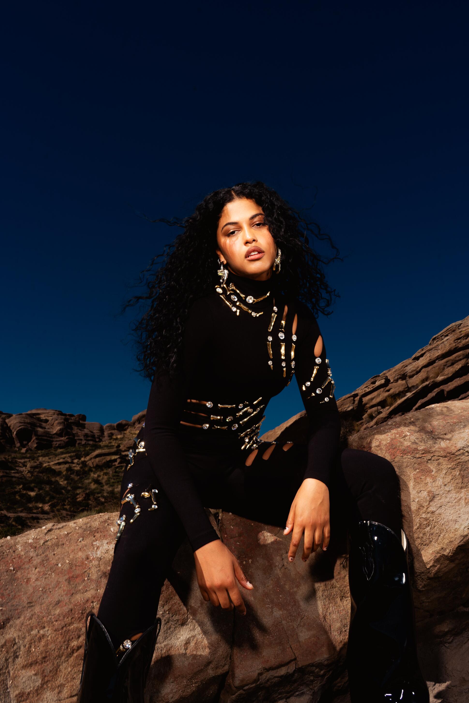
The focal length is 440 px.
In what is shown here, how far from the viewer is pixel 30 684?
202cm

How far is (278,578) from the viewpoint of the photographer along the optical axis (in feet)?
7.94

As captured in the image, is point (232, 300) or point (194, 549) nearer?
point (194, 549)

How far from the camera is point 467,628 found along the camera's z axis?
2.77 m

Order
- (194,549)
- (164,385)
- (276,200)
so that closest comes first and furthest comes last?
1. (194,549)
2. (164,385)
3. (276,200)

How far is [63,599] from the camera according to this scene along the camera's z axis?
7.11ft

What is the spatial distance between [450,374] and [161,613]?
7.77 metres

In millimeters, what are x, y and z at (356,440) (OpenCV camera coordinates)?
(802, 586, 2882)

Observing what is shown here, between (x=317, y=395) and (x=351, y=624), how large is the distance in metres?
1.09

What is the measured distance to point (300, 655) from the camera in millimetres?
2284

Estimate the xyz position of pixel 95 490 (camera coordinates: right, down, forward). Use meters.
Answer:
(-6.71, 6.70, 21.07)

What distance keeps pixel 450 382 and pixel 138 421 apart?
3927cm

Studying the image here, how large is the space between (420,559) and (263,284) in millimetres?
1722

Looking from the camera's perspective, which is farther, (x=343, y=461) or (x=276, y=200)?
(x=276, y=200)

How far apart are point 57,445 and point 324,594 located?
38.1 m

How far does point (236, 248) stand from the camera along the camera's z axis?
7.86 ft

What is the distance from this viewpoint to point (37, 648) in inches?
80.6

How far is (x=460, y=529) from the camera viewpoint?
7.77ft

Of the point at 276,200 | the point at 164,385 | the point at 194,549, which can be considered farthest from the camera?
the point at 276,200

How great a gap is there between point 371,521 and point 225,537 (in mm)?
850

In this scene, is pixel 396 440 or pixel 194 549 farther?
pixel 396 440

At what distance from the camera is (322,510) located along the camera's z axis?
6.42 feet

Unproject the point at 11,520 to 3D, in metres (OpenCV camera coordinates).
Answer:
(-7.80, 5.93, 15.32)
